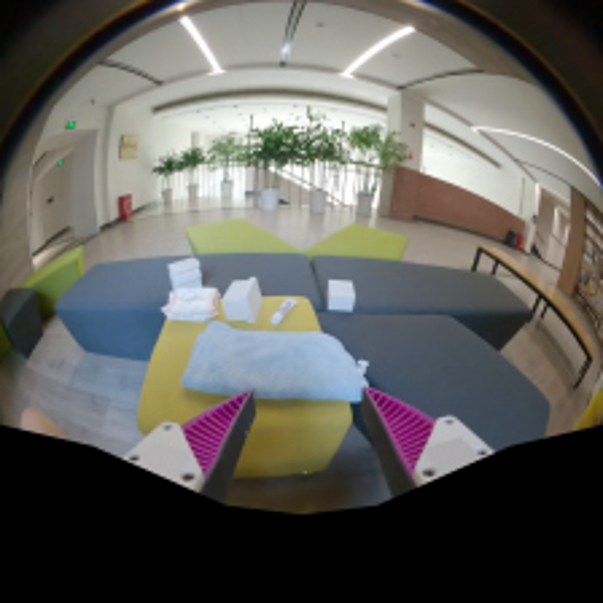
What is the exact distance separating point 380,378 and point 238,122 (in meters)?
7.514

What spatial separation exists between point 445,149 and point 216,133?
22.454ft

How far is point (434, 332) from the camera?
0.674m

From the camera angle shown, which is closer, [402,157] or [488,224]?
[402,157]

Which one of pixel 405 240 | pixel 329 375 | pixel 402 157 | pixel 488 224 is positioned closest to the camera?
pixel 329 375

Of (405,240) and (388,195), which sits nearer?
(405,240)

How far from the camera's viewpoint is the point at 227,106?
4767 mm

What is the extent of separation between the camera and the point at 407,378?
51.3cm

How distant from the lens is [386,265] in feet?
3.579

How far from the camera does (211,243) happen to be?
49.54 inches

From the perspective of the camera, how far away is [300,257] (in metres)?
1.120

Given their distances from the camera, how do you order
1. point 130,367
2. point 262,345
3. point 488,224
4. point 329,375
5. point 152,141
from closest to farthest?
point 329,375, point 262,345, point 130,367, point 152,141, point 488,224

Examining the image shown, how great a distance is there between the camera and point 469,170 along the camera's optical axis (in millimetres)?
4867

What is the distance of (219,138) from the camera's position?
15.524ft

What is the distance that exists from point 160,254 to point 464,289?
2.764 m

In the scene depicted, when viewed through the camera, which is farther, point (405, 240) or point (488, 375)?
point (405, 240)

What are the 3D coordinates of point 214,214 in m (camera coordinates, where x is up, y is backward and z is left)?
(1.585, -3.886, 1.602)

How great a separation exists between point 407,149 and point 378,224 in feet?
6.656

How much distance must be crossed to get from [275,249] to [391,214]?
408.9cm

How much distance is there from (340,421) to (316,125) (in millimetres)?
4343

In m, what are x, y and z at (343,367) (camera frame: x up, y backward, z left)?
(-0.135, -0.462, -0.084)

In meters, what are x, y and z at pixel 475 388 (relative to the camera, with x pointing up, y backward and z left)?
(-0.234, -0.462, -0.460)

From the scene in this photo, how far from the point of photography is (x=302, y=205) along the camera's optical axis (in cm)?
473.9
